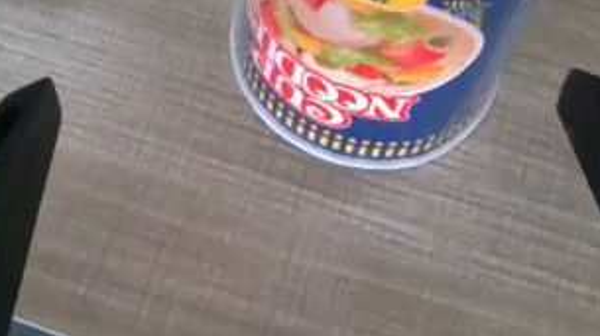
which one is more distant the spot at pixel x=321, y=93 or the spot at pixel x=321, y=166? spot at pixel x=321, y=166
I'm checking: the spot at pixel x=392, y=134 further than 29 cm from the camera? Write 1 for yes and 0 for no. 0
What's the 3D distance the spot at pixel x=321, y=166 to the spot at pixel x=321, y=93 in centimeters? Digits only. 4.2
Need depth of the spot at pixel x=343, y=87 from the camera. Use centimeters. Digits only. 18.2
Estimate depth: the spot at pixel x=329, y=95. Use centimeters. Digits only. 18.8
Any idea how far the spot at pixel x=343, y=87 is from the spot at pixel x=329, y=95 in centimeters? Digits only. 0.7
